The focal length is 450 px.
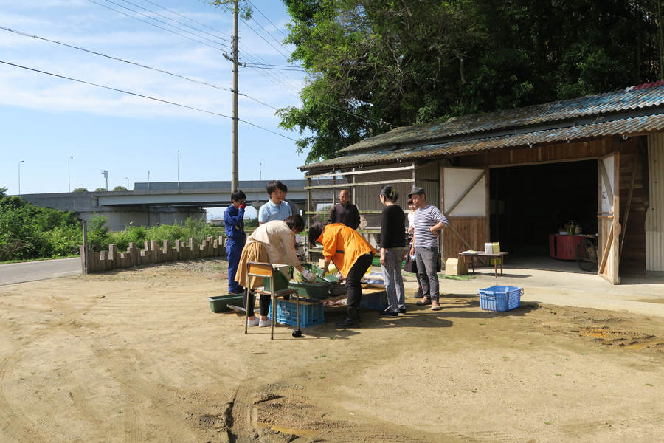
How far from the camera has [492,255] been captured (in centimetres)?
1016

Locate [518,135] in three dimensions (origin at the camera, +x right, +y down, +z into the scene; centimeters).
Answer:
(503, -232, 1217)

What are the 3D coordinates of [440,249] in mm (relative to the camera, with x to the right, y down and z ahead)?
(2866, 748, 11867)

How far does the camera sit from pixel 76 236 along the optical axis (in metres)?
19.3

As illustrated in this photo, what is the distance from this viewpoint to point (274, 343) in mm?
5109

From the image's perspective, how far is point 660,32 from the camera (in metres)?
18.7

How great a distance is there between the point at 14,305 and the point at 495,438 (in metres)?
7.95

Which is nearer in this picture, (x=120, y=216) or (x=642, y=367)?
(x=642, y=367)

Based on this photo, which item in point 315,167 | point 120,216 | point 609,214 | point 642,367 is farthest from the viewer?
point 120,216

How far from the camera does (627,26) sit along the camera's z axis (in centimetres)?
1902

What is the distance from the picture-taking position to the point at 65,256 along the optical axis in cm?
1759

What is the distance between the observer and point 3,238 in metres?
16.1

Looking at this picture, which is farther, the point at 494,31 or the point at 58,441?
the point at 494,31

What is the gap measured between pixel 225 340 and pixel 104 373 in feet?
4.63

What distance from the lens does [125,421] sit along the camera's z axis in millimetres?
3158

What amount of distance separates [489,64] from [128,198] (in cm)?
3444

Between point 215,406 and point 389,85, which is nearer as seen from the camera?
point 215,406

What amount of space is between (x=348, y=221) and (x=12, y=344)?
470cm

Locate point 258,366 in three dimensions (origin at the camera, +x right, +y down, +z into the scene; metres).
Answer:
(-0.71, 1.39, 4.33)

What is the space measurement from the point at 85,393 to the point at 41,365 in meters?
1.12

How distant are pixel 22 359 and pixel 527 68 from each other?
21.1 metres

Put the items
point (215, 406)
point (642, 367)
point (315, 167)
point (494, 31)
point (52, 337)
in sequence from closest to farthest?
point (215, 406)
point (642, 367)
point (52, 337)
point (315, 167)
point (494, 31)

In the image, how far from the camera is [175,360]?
14.9ft
